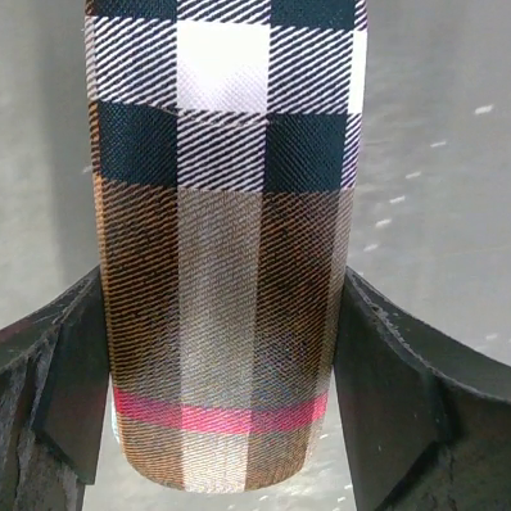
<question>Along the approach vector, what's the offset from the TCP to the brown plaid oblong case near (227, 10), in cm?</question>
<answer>1.2</answer>
